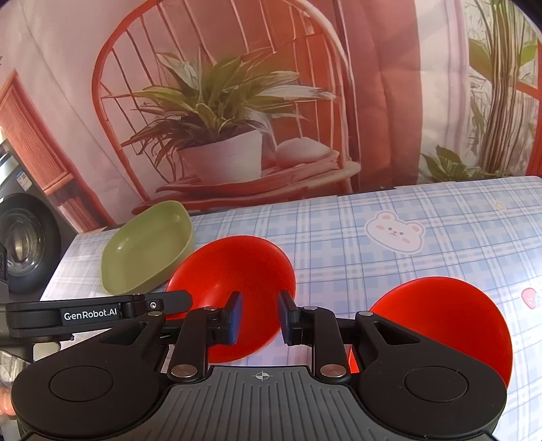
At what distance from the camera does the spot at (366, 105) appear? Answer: around 315 mm
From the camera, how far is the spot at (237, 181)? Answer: around 428 mm
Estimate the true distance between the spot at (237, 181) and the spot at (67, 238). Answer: around 1259 mm
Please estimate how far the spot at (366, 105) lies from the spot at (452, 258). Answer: around 247 mm
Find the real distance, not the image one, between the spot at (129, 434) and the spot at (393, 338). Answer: around 80 mm
